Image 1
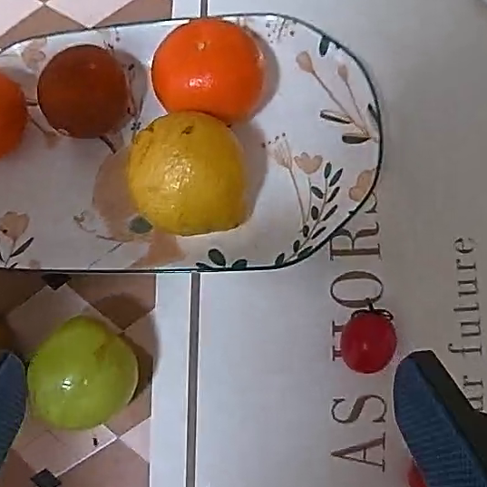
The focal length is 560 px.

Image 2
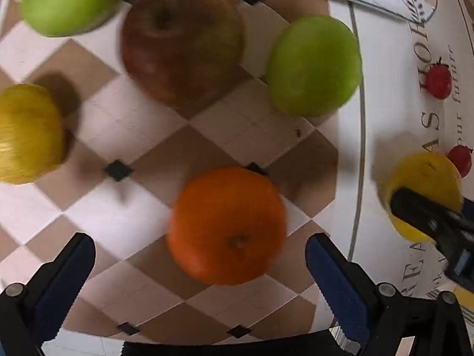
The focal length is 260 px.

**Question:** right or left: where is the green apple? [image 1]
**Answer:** Left.

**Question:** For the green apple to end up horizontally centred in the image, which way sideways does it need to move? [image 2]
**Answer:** Left.

